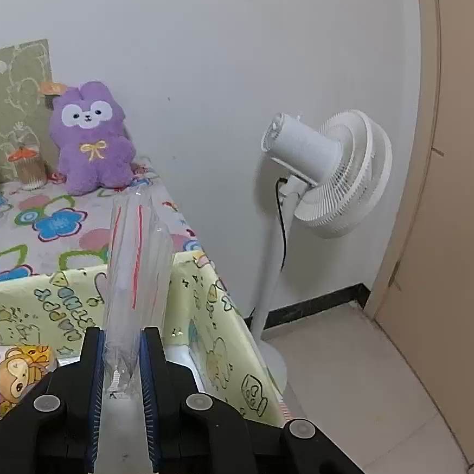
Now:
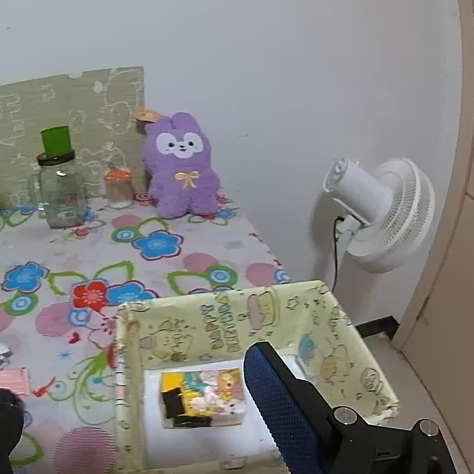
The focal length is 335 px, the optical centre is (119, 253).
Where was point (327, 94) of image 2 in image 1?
[261, 47]
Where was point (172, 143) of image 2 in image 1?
[77, 114]
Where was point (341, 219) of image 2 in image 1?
[283, 180]
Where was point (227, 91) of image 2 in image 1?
[142, 54]
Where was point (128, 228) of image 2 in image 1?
[33, 209]
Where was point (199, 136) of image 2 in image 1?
[108, 104]
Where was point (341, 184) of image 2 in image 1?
[278, 142]
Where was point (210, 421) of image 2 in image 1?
hidden
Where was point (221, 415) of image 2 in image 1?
hidden
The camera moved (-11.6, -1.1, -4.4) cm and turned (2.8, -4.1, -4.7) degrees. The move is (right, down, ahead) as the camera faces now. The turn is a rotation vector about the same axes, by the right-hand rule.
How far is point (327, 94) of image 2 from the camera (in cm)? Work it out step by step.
Same point in image 1: (261, 47)
Lens distortion: too large to triangulate
Depth by eye: about 63.0 cm
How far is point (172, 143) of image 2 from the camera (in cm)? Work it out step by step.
Same point in image 1: (77, 114)
Lens distortion: too large to triangulate
Depth by eye: about 61.4 cm
